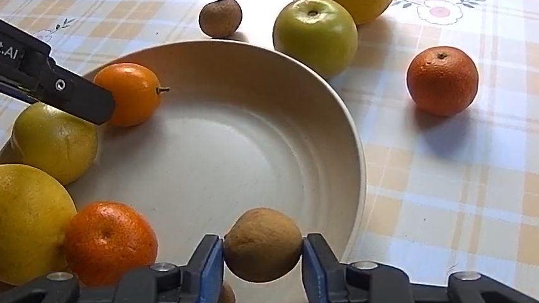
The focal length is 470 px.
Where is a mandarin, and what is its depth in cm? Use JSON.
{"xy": [111, 240], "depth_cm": 16.8}
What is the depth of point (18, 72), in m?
0.154
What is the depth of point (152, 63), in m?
0.264
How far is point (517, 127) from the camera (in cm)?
21.2
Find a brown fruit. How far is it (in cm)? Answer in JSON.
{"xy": [262, 244], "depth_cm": 13.0}
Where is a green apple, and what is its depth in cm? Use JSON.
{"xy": [315, 34], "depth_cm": 23.5}
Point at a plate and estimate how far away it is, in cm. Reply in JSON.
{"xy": [325, 118], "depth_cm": 21.5}
